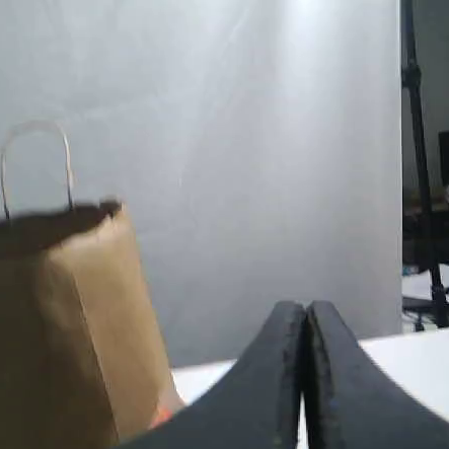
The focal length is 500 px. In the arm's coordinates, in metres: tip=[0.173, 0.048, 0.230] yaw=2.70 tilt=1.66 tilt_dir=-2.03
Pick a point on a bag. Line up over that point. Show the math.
Bag: at (73, 377)
Spot straight below the gripper: below the picture
Gap right in the picture: about -0.171 m
Gap up in the picture: about 0.203 m
Picture right, in the arm's axes = (cos(yaw), sin(yaw)) = (cos(2.70), sin(2.70)) = (-0.904, 0.427)
Picture up, in the arm's axes = (-sin(yaw), cos(yaw)) = (-0.427, -0.904)
Move = gap right * picture right + gap up * picture up = -0.171 * (-0.904, 0.427) + 0.203 * (-0.427, -0.904) = (0.068, -0.257) m
Target = tip + move = (0.173, 0.048) + (0.068, -0.257) = (0.241, -0.209) m
Distance to move = sqrt(0.068^2 + (-0.257)^2) = 0.266 m
Already lined up (within 0.02 m)? 0.266 >= 0.02, so no
